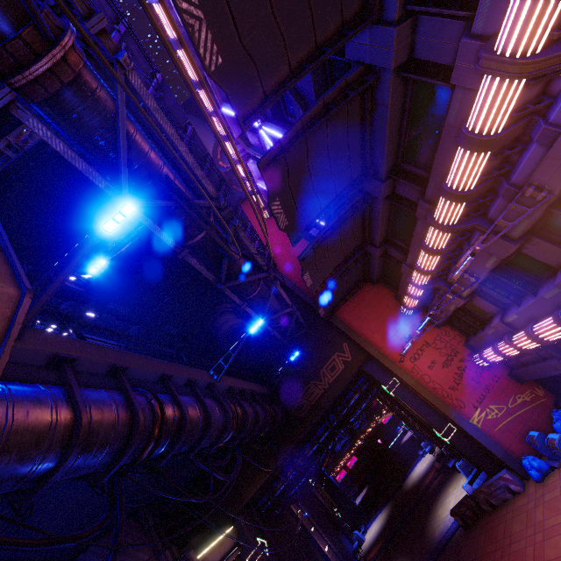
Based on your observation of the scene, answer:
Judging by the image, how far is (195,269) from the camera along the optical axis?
53.6 feet

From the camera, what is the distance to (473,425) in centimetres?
1488

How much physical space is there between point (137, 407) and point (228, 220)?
19.7ft

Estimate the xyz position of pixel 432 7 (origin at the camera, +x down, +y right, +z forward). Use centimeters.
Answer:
(-570, 318, 586)

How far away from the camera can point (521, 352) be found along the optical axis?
1189 cm

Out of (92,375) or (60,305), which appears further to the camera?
(60,305)

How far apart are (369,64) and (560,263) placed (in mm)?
8182

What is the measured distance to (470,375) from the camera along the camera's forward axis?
16.0 metres

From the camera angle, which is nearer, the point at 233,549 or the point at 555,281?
the point at 555,281

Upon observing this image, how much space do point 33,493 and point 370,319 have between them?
17.3 meters

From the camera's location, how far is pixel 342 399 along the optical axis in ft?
74.4

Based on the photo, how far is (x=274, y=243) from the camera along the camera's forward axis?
23.2 m

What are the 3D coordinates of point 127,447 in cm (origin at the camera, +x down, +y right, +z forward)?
(374, -343, 629)

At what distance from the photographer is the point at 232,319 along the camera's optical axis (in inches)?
845

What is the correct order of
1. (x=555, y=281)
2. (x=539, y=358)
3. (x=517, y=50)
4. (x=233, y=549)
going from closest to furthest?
(x=517, y=50), (x=555, y=281), (x=539, y=358), (x=233, y=549)

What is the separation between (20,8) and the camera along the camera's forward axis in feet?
13.8

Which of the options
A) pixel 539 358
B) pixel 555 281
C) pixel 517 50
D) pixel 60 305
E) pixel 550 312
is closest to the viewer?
pixel 517 50

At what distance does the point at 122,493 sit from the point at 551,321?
1370 cm

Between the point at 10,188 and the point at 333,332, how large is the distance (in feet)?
61.5

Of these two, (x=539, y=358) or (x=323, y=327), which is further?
(x=323, y=327)

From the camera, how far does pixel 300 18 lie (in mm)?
5703

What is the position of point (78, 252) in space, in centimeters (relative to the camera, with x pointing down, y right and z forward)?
(-54, -385, 534)

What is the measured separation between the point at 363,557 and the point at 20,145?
36.5m
